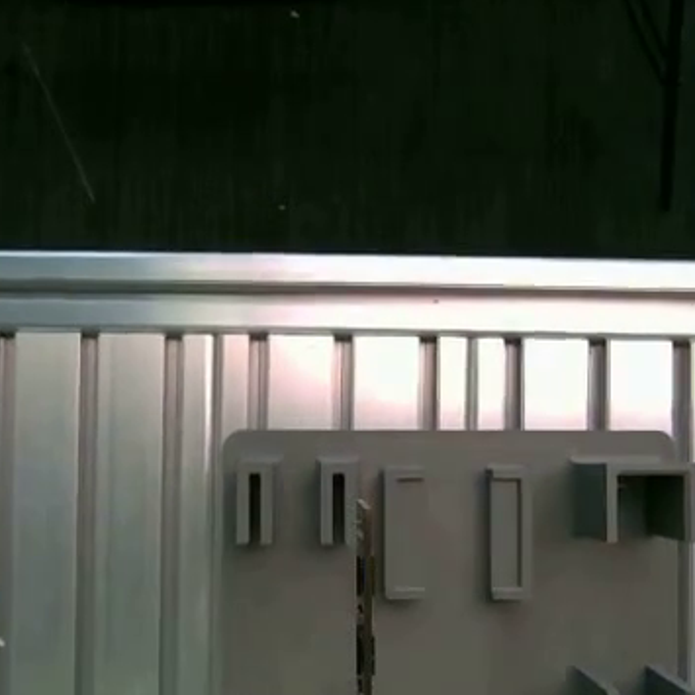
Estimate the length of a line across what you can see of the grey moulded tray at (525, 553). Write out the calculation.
True size ≈ 20.9 cm
Edges: (219, 637), (678, 640)
Size in pixels = √((678 - 219)² + (640 - 637)²) = 459 px
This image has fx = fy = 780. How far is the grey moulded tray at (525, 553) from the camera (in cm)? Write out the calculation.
Depth = focal length × true size / size in pixels = 780 × 20.9 / 459 = 35.5 cm
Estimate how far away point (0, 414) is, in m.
0.362
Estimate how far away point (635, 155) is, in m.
1.184
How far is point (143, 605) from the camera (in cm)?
35.9
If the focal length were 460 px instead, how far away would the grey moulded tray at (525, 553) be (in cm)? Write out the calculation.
Depth = focal length × true size / size in pixels = 460 × 20.9 / 459 = 20.9 cm
